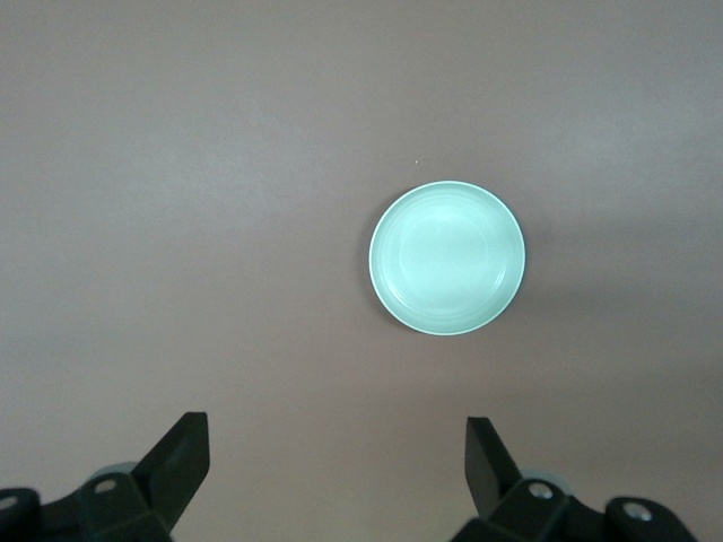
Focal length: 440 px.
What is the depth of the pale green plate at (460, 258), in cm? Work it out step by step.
Real span ≈ 18.1 cm
Endpoints: (369, 258), (524, 258)
Apparent span = 524 - 369 = 155 px
Distance = focal length · real span / apparent span = 440 · 18.1 / 155 = 51.4 cm
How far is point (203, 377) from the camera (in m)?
0.570
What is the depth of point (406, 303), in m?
0.537
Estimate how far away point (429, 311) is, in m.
0.538
